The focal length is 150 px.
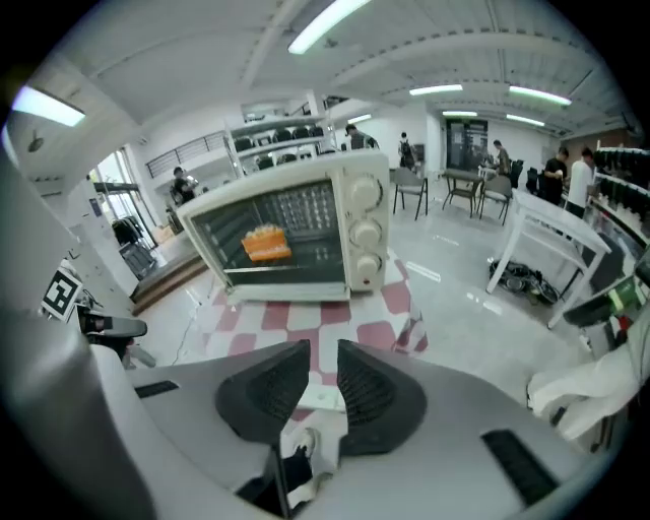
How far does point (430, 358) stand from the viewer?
740mm

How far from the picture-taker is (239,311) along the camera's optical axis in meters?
0.36

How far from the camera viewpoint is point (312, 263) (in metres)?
0.32

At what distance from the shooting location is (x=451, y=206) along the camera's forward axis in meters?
2.49

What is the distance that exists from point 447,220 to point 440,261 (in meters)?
1.21

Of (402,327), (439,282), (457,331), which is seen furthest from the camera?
(439,282)

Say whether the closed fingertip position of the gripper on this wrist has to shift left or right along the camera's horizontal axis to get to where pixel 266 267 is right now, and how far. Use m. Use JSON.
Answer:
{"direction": "left", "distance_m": 0.132}

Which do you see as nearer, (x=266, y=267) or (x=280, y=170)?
(x=280, y=170)

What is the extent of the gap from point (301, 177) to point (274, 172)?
4.2 cm

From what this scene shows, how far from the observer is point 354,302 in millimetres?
328

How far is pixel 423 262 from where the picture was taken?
1.44 meters

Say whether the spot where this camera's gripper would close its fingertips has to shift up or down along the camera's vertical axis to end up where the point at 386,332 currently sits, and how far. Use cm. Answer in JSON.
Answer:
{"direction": "down", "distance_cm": 7.4}

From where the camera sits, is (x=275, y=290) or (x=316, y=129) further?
(x=316, y=129)

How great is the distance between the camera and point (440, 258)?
4.696ft

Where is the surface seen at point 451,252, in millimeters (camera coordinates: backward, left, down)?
(-1461, -1443, -142)

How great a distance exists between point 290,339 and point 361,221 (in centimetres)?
25.3

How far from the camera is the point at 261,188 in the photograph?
0.688 ft

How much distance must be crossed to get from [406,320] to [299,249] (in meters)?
0.27

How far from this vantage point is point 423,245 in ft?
5.48

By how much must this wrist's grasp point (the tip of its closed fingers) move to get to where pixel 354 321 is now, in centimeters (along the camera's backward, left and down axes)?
(-18.4, -6.5, 6.0)

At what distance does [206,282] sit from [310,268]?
2297mm

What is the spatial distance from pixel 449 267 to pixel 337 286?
1.56 meters

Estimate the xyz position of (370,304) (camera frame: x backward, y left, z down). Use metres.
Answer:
(-0.316, -0.095, 0.085)

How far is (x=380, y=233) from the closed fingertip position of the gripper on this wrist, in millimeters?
189

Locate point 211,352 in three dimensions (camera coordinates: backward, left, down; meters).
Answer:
(-0.267, 0.257, 0.199)

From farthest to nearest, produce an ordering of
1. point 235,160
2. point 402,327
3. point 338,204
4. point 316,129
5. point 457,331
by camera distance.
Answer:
point 316,129 → point 235,160 → point 457,331 → point 402,327 → point 338,204
